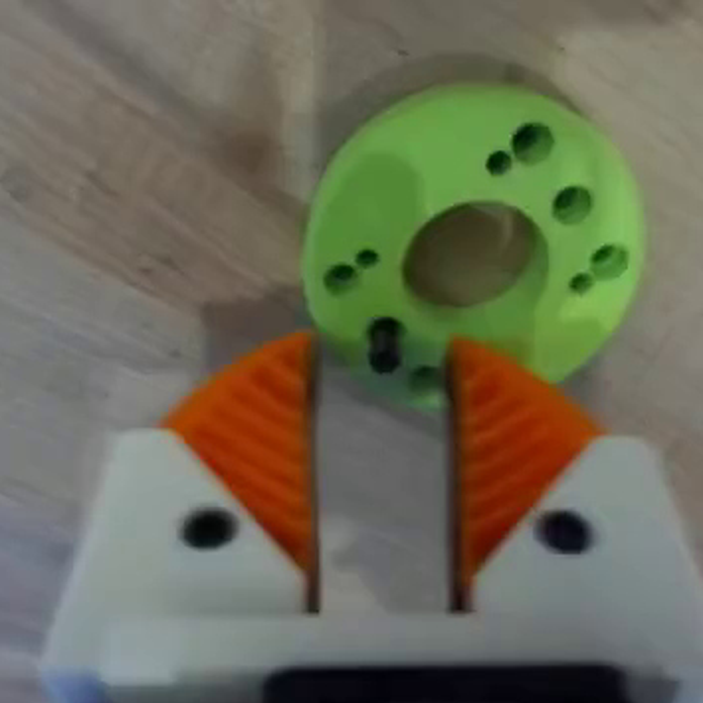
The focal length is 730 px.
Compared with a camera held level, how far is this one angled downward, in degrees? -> 62 degrees
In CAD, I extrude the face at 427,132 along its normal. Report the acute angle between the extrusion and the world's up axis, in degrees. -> 10 degrees
